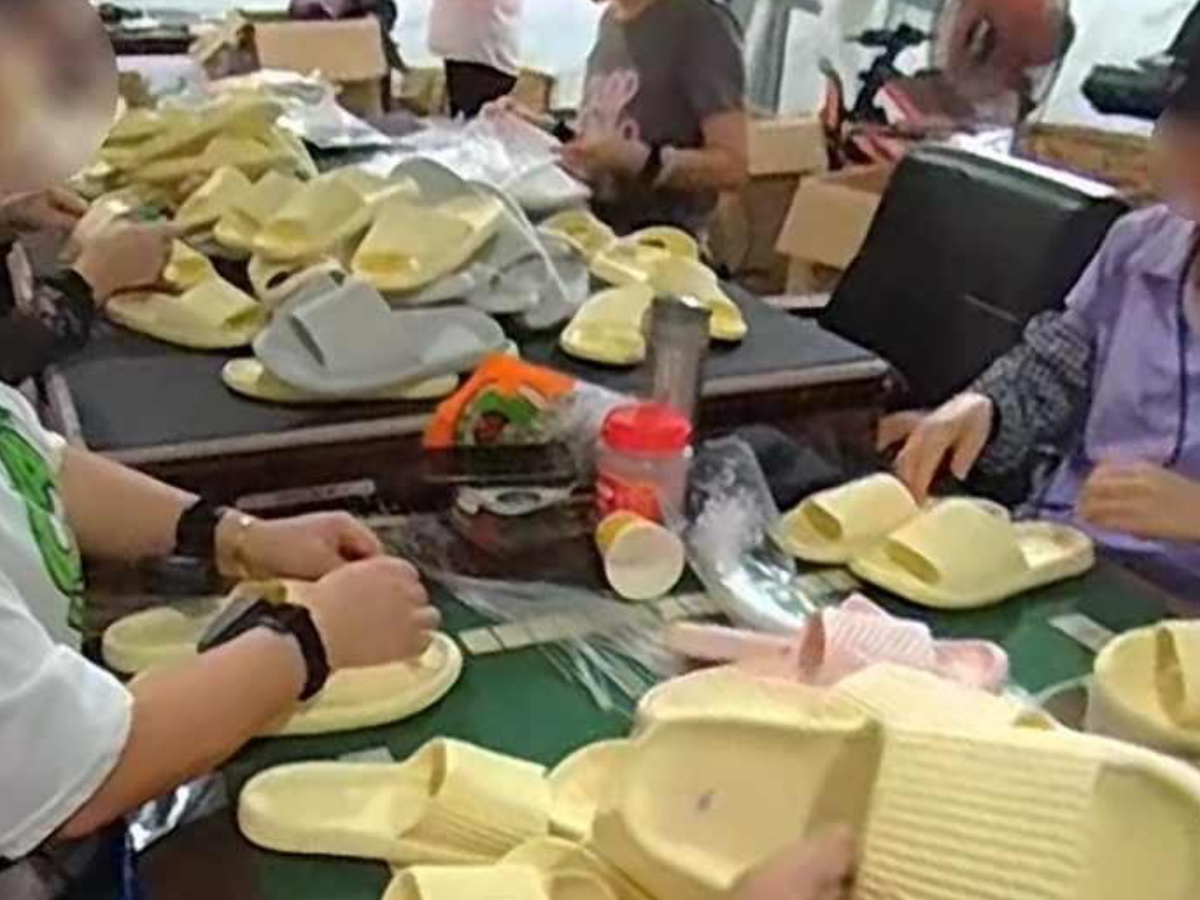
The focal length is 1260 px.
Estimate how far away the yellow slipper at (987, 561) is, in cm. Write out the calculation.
Edge pixels: (849, 561), (1095, 561)
Physical size across the view ≈ 23.5 cm
Size in the image = 1095 - 849 = 246 px
Distance from the camera = focal length * physical size / size in the image = 1260 * 23.5 / 246 = 120.4 cm
